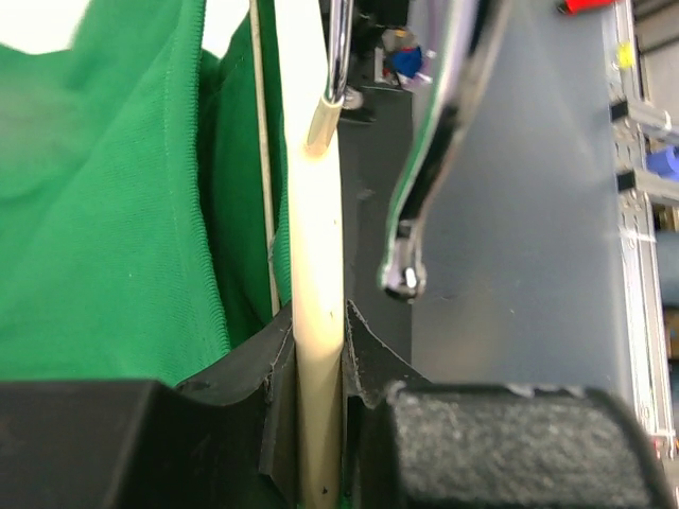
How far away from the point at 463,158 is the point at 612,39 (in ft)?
1.41

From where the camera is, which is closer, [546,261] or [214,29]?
[214,29]

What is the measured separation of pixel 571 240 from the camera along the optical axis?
57.6 centimetres

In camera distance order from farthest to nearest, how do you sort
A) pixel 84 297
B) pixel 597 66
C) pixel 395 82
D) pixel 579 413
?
pixel 597 66
pixel 395 82
pixel 84 297
pixel 579 413

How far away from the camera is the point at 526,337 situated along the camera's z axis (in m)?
0.51

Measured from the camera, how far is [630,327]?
60.0 centimetres

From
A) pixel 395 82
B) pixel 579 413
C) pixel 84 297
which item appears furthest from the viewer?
pixel 395 82

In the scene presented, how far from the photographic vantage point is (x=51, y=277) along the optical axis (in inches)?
12.69

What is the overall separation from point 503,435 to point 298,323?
74mm

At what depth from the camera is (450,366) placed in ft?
1.51

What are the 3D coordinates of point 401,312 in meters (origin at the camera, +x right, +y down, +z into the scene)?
(0.069, 0.057, 0.446)

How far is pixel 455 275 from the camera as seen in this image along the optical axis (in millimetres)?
484

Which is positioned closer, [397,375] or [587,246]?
[397,375]

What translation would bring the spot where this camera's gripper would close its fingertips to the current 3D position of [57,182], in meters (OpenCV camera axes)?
(-0.224, -0.080, 0.188)

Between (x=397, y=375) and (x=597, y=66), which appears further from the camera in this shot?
(x=597, y=66)

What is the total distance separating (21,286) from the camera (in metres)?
0.32

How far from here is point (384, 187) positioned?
0.46 m

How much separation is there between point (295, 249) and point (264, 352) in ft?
0.08

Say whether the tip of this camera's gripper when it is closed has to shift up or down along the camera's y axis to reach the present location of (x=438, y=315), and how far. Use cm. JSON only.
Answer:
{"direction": "down", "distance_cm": 4.6}

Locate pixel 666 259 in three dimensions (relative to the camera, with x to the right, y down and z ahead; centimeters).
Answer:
(54.9, 0.0, 68.6)

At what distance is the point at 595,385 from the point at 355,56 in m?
0.52

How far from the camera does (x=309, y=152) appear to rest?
0.10 m

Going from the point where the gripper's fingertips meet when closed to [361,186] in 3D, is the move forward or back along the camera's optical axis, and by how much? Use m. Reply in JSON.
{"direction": "forward", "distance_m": 0.300}

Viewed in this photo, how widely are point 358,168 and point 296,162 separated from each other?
359mm

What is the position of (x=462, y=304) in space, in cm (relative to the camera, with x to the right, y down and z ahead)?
(14.4, 5.3, 48.1)

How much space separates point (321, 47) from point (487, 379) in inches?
18.01

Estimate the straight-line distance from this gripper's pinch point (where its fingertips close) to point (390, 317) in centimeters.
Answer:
30.1
